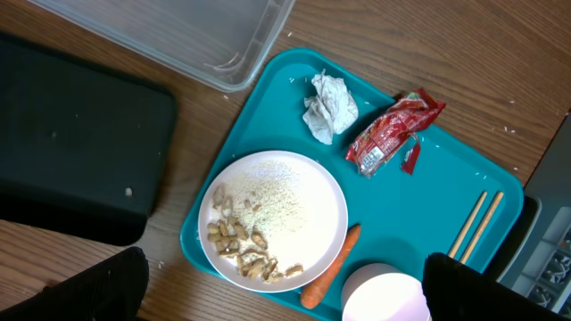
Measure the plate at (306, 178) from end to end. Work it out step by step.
True span ≈ 18.7 cm
Opposite edges: (198, 221), (347, 221)
Span in the image = 347 − 198 = 149 px
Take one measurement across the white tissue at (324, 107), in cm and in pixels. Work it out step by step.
True span ≈ 6.1 cm
Opposite edges: (307, 124), (346, 87)
Span in the image = √((346 − 307)² + (124 − 87)²) = 54 px
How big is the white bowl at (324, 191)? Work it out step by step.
True span ≈ 18.7 cm
Opposite edges: (198, 221), (347, 221)
Span in the image = 347 − 198 = 149 px
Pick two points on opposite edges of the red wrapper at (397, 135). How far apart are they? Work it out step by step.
True span ≈ 12.2 cm
Opposite edges: (369, 177), (427, 93)
Span in the image = √((427 − 369)² + (177 − 93)²) = 102 px
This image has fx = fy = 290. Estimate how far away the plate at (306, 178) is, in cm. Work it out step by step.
Depth = focal length × true span / span in the image = 290 × 18.7 / 149 = 36.4 cm
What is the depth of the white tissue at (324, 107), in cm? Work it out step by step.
Depth = focal length × true span / span in the image = 290 × 6.1 / 54 = 32.8 cm
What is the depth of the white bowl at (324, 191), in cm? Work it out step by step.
Depth = focal length × true span / span in the image = 290 × 18.7 / 149 = 36.4 cm
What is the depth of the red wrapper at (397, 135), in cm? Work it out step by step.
Depth = focal length × true span / span in the image = 290 × 12.2 / 102 = 34.7 cm
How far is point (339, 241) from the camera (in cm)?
37.5
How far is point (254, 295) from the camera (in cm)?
39.6
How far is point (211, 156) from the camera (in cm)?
35.6
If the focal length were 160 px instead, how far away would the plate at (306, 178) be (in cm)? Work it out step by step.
Depth = focal length × true span / span in the image = 160 × 18.7 / 149 = 20.1 cm
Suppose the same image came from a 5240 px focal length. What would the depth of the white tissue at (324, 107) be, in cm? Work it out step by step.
Depth = focal length × true span / span in the image = 5240 × 6.1 / 54 = 591.9 cm
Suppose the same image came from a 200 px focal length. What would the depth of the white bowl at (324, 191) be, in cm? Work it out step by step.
Depth = focal length × true span / span in the image = 200 × 18.7 / 149 = 25.1 cm
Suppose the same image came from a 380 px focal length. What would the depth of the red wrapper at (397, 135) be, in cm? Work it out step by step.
Depth = focal length × true span / span in the image = 380 × 12.2 / 102 = 45.5 cm
